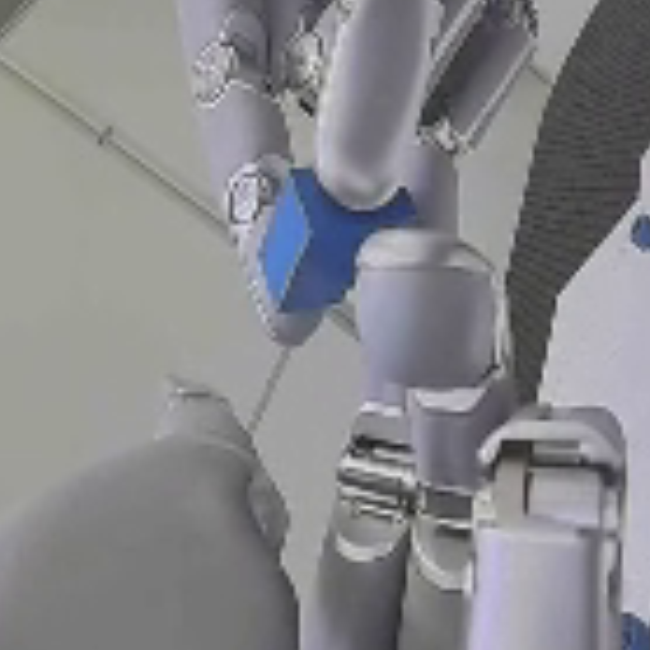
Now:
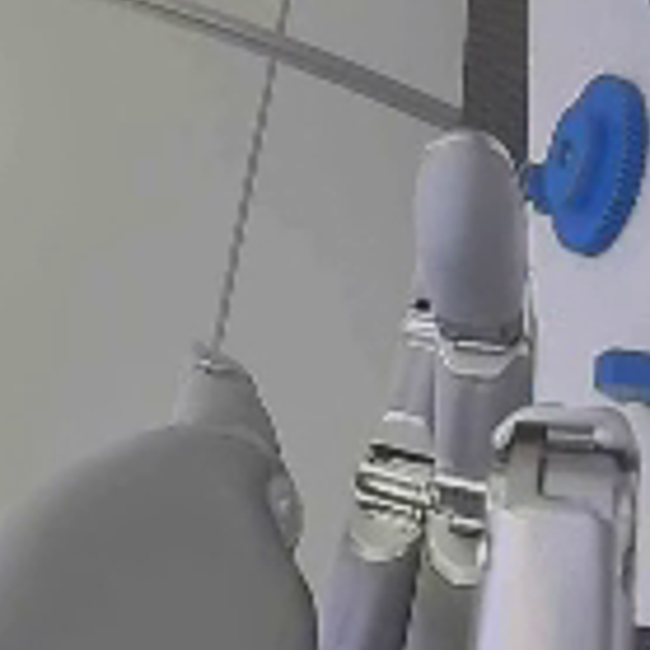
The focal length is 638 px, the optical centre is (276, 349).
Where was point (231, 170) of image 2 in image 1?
[242, 412]
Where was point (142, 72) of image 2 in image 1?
[180, 285]
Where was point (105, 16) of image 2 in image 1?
[158, 216]
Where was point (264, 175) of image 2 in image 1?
[273, 427]
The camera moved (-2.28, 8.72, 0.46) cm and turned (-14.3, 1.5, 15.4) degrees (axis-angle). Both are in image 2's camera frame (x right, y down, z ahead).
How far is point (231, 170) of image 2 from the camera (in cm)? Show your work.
In image 1: (242, 412)
Lens distortion: too large to triangulate
Depth ≈ 118.5 cm
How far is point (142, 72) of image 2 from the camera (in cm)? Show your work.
In image 1: (180, 285)
Lens distortion: too large to triangulate
Depth ≈ 119.1 cm
